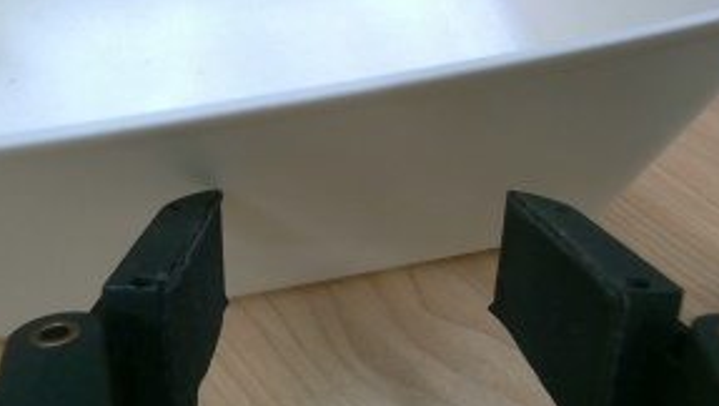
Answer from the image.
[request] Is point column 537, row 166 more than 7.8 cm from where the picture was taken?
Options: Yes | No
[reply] Yes
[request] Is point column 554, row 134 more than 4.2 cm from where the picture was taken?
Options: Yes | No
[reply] Yes
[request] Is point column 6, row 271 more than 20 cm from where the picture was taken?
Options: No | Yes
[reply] No
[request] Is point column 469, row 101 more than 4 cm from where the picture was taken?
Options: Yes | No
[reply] Yes
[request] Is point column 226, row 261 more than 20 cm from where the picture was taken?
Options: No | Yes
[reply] No
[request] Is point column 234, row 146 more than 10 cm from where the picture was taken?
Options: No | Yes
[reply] No
